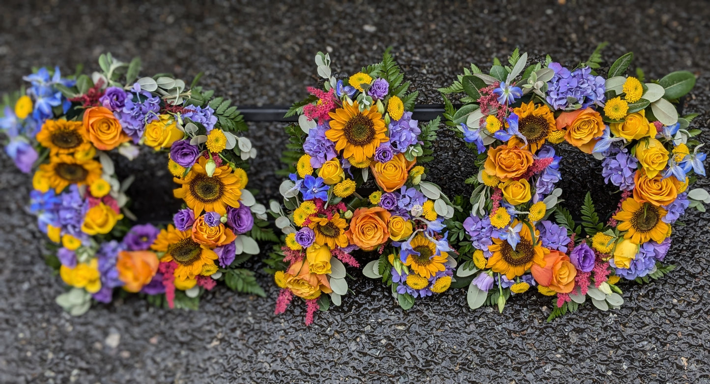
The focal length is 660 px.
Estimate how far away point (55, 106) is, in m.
0.946
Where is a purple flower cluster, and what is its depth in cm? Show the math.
Pixel: (574, 87)
Endpoints: (547, 84), (605, 89)
Span in pixels = sqrt((605 - 547)^2 + (89 - 84)^2) = 58 px
True span: about 7.8 cm
Depth = focal length * true span / span in pixels = 660 * 7.8 / 58 = 88.8 cm
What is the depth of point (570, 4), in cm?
120.8
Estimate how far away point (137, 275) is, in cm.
100.5
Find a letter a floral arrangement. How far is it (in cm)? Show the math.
Pixel: (360, 192)
Endpoints: (339, 303), (363, 68)
Span in pixels = sqrt((363 - 339)^2 + (303 - 68)^2) = 236 px
True span: about 33.4 cm
Depth = focal length * true span / span in pixels = 660 * 33.4 / 236 = 93.4 cm
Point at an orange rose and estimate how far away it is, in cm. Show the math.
Pixel: (507, 162)
Endpoints: (483, 165), (532, 159)
Span in pixels = sqrt((532 - 483)^2 + (165 - 159)^2) = 49 px
True span: about 6.5 cm
Depth = focal length * true span / span in pixels = 660 * 6.5 / 49 = 87.6 cm
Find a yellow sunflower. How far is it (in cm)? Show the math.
Pixel: (209, 189)
Endpoints: (174, 189), (241, 190)
Span in pixels = sqrt((241 - 174)^2 + (190 - 189)^2) = 67 px
True span: about 9.8 cm
Depth = focal length * true span / span in pixels = 660 * 9.8 / 67 = 96.5 cm
